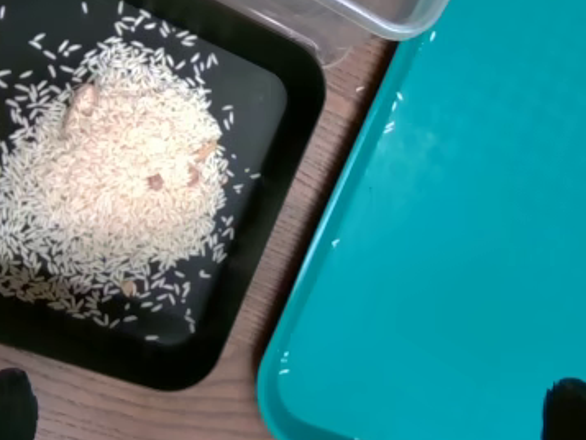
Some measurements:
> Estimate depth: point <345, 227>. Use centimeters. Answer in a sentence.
Point <345, 227> appears at a camera distance of 32.1 cm.
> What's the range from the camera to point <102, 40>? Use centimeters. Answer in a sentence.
The distance between the lens and point <102, 40> is 27.6 cm.
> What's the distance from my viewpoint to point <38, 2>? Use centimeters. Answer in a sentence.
Point <38, 2> is at a depth of 26.7 cm.
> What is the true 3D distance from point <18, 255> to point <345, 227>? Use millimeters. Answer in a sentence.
The Euclidean distance from point <18, 255> to point <345, 227> measures 181 mm.
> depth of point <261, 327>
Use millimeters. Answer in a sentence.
Along the camera's viewing axis, point <261, 327> is 317 mm out.
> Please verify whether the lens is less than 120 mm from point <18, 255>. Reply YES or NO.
NO
